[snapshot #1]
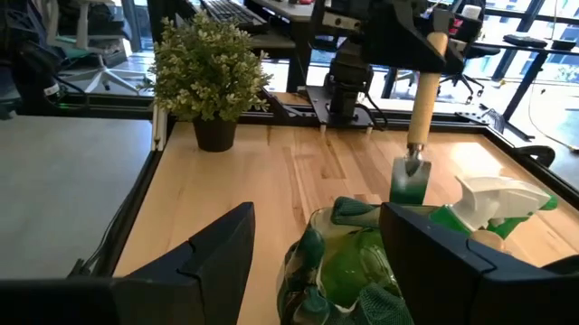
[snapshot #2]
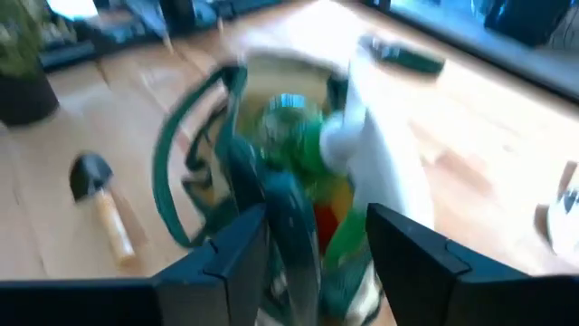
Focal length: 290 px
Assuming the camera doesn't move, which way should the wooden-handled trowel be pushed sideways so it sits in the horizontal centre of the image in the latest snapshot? right
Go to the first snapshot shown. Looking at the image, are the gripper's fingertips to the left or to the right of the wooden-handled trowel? left
